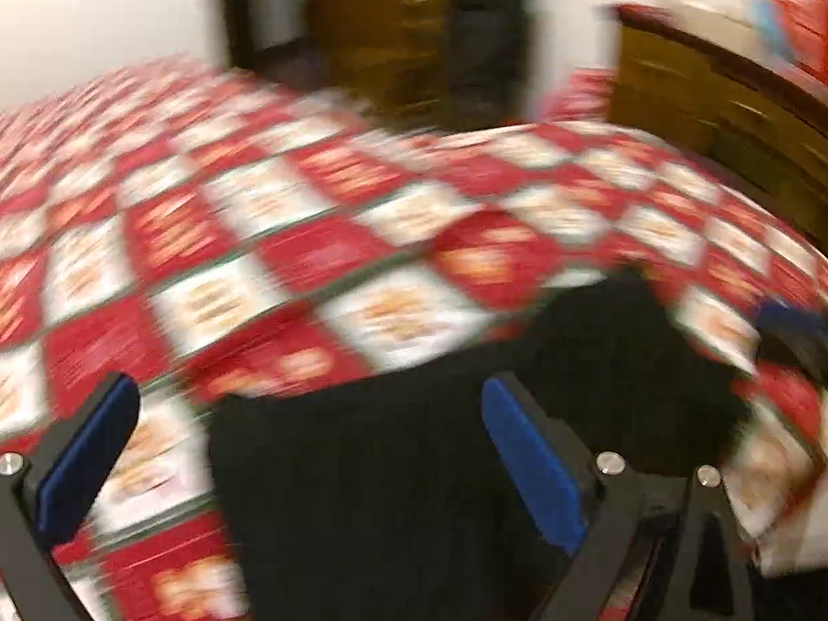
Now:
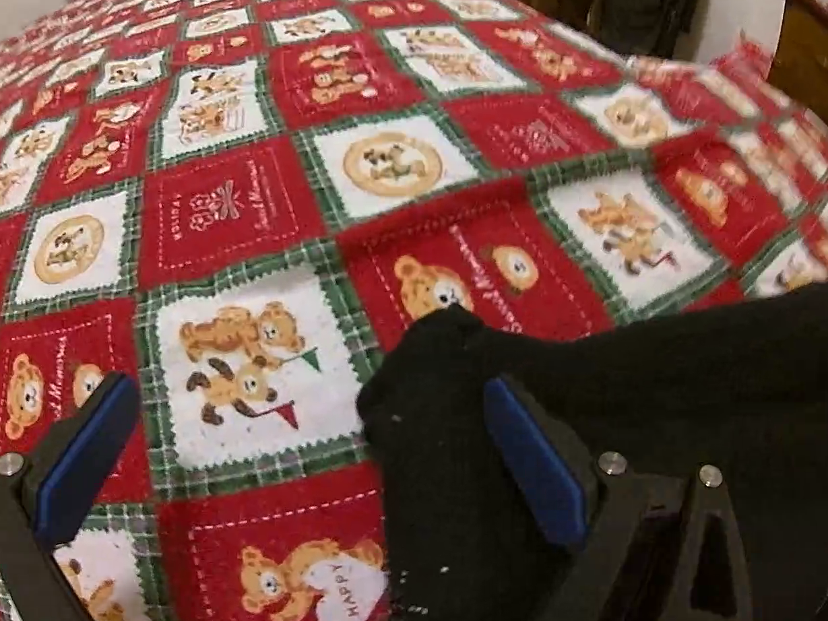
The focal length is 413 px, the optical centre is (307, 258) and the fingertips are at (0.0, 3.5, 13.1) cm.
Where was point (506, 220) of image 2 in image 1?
[301, 331]
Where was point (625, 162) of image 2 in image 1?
[403, 258]
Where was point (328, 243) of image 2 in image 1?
[173, 373]
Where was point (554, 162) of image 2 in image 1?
[339, 276]
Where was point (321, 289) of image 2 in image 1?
[173, 404]
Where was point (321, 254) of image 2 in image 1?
[169, 382]
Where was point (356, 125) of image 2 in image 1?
[189, 276]
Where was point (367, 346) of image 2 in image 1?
[208, 436]
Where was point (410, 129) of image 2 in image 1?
[228, 273]
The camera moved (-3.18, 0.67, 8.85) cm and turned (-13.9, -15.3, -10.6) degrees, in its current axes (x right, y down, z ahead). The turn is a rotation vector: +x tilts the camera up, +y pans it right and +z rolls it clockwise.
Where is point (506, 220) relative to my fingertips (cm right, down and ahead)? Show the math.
Same point in image 1: (301, 331)
Lens distortion: too large to triangulate
Estimated depth ≈ 17.7 cm
Right of the camera ≈ 9.3 cm
Down from the camera ≈ -1.8 cm
Offset = (right, down, depth) − fingertips = (9.3, -1.8, 17.7) − (0.0, 3.5, 13.1) = (9.3, -5.3, 4.6) cm
Is that point where the fingertips would close? no
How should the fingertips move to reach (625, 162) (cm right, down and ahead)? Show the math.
Same point in image 1: (403, 258)
Lens distortion: too large to triangulate
Estimated depth ≈ 17.4 cm
Right of the camera ≈ 17.6 cm
Down from the camera ≈ -5.3 cm
Offset = (right, down, depth) − fingertips = (17.6, -5.3, 17.4) − (0.0, 3.5, 13.1) = (17.6, -8.8, 4.3) cm
Is that point where the fingertips would close? no
